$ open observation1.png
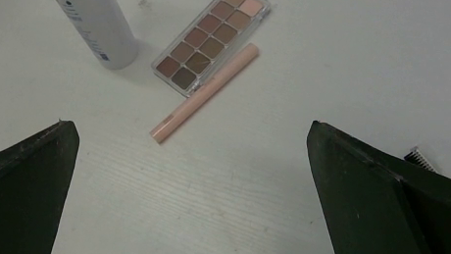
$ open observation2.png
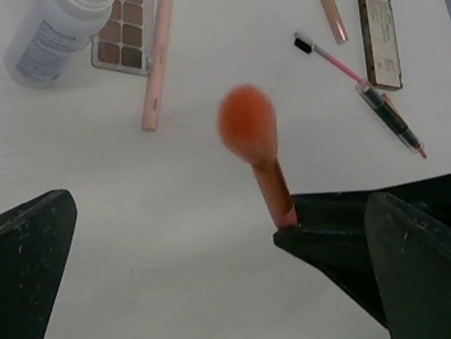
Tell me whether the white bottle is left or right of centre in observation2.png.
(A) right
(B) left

B

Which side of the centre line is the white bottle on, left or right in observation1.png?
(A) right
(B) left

B

